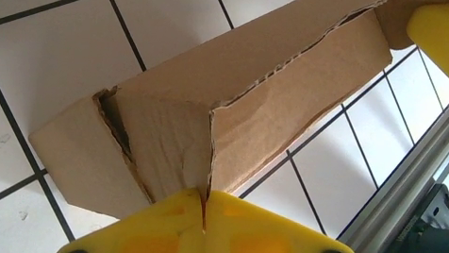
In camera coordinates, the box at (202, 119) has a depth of 8 centimetres.
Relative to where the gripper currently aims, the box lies 0 centimetres right and 3 centimetres up.
